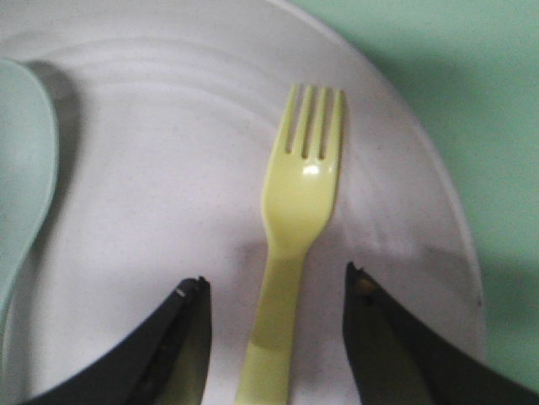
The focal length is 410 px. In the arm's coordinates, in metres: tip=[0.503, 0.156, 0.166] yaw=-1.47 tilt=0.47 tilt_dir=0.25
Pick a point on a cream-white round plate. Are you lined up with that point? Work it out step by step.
Cream-white round plate: pixel (169, 90)
Where the gripper would land: (283, 293)
Error right in the image ≈ -0.041 m
Error up in the image ≈ 0.075 m
Image right, in the arm's axes = (cos(yaw), sin(yaw)) = (cos(-1.47), sin(-1.47)) = (0.101, -0.995)
Image up, in the arm's axes = (-sin(yaw), cos(yaw)) = (0.995, 0.101)
Move = error right * image right + error up * image up = -0.041 * (0.101, -0.995) + 0.075 * (0.995, 0.101) = (0.070, 0.048) m
Target = tip + move = (0.503, 0.156) + (0.070, 0.048) = (0.573, 0.204) m
Length of the move = sqrt(0.070^2 + 0.048^2) = 0.085 m
Lined up (within 0.02 m)? 0.085 >= 0.02, so no
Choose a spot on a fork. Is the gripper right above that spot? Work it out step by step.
Fork: pixel (300, 186)
Where the gripper would land: (283, 293)
Error right in the image ≈ 0.008 m
Error up in the image ≈ 0.037 m
Image right, in the arm's axes = (cos(yaw), sin(yaw)) = (cos(-1.47), sin(-1.47)) = (0.101, -0.995)
Image up, in the arm's axes = (-sin(yaw), cos(yaw)) = (0.995, 0.101)
Move = error right * image right + error up * image up = 0.008 * (0.101, -0.995) + 0.037 * (0.995, 0.101) = (0.038, -0.004) m
Target = tip + move = (0.503, 0.156) + (0.038, -0.004) = (0.541, 0.152) m
Length of the move = sqrt(0.038^2 + (-0.004)^2) = 0.038 m
Lined up (within 0.02 m)? 0.038 >= 0.02, so no
